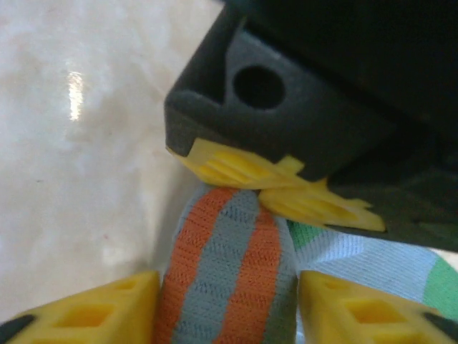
1. Which way is the orange-and-grey striped roll from the hand, and how far along each of the hand's axes (meters)?
Looks like 0.002 m left, 0.011 m up and 0.004 m back.
